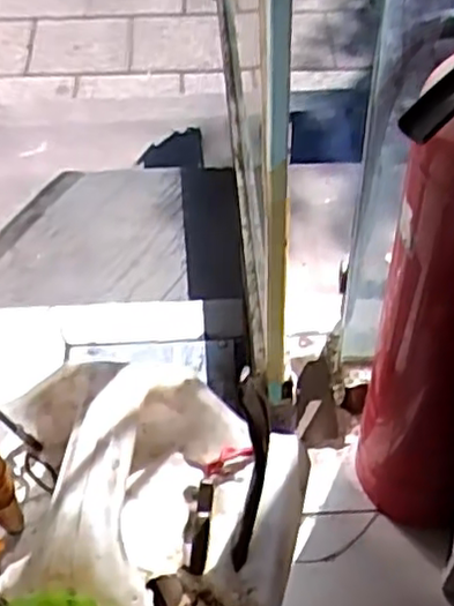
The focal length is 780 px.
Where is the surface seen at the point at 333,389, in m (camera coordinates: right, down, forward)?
(0.105, 0.086, 0.768)

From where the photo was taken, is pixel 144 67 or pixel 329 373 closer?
pixel 329 373

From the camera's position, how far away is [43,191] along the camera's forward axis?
3.346 feet

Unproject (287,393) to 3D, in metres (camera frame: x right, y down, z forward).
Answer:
(0.054, 0.081, 0.699)

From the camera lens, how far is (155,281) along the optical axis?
0.922 m

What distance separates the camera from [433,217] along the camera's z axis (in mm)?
471

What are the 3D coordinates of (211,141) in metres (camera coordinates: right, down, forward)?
(-0.023, -0.260, 1.335)

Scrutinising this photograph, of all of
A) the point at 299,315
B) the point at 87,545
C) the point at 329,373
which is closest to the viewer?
the point at 87,545

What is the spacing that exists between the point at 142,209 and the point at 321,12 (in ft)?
4.655

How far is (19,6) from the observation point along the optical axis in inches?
87.55

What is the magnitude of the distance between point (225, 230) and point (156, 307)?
128 mm

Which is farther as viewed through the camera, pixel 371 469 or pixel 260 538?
pixel 371 469

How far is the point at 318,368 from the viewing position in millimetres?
801

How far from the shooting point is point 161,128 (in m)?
1.295

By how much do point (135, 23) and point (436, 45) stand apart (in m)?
1.759

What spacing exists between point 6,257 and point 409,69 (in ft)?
1.873

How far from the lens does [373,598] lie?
62.8 centimetres

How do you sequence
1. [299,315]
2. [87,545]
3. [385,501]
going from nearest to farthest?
[87,545], [385,501], [299,315]

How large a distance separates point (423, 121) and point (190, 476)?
219mm

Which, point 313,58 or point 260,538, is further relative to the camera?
point 313,58

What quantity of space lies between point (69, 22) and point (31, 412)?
199.4cm

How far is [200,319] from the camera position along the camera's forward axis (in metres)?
0.854

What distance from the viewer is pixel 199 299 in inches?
33.68
